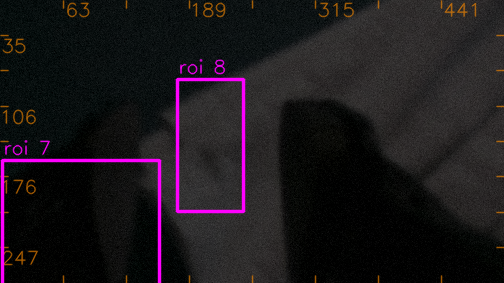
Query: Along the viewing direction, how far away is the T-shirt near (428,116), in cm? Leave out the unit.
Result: 26.1
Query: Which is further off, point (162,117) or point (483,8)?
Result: point (483,8)
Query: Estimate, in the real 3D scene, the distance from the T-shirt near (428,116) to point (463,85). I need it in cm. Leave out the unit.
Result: 3.6
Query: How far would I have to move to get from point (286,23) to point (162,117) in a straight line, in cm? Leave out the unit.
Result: 10.2
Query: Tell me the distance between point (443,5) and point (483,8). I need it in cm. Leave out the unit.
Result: 2.8
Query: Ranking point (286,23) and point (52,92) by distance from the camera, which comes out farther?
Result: point (286,23)
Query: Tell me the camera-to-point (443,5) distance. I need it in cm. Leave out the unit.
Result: 28.6
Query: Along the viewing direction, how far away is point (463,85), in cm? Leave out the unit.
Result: 27.6
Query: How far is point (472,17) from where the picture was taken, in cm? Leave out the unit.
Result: 28.8
